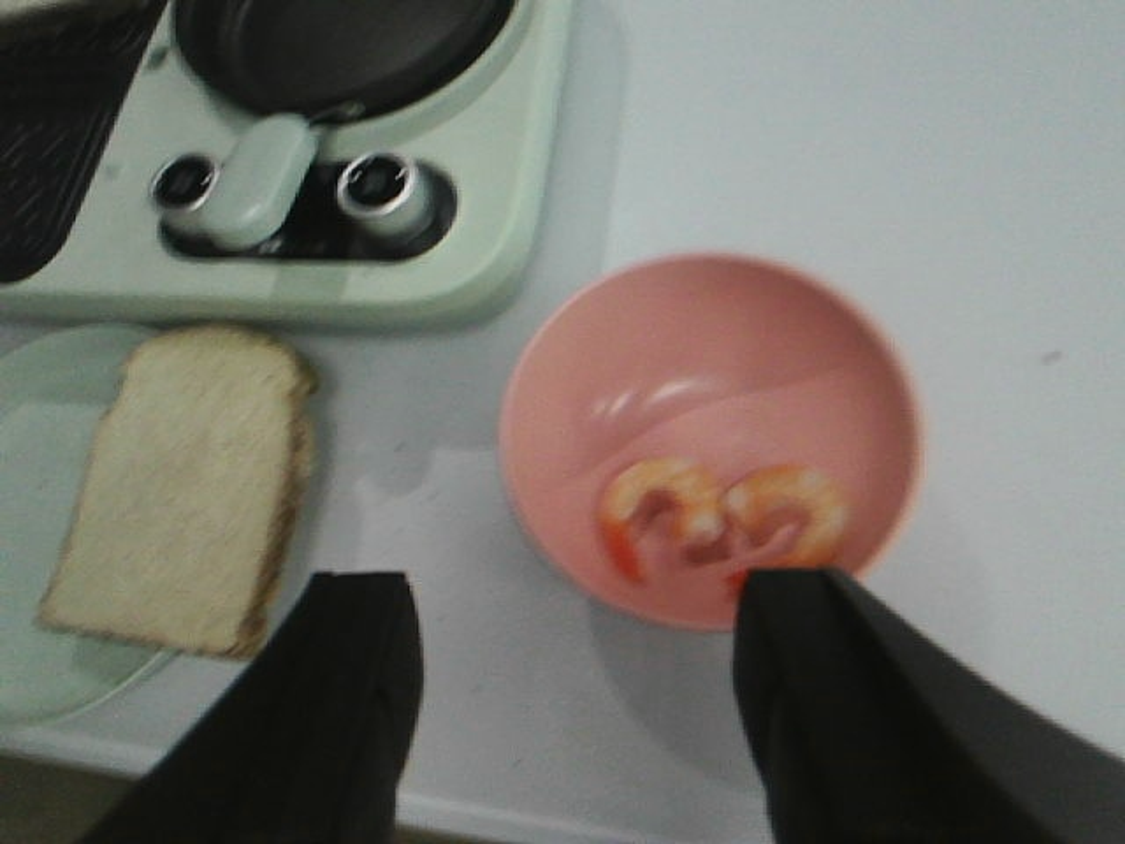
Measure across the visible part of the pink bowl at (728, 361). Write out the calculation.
Physical size ≈ 13.1 cm
Edge pixels: (520, 516), (895, 355)
Size in pixels = √((895 - 520)² + (516 - 355)²) = 408 px
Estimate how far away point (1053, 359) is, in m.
0.320
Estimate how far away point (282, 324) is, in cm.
37.2
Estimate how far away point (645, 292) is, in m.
0.315
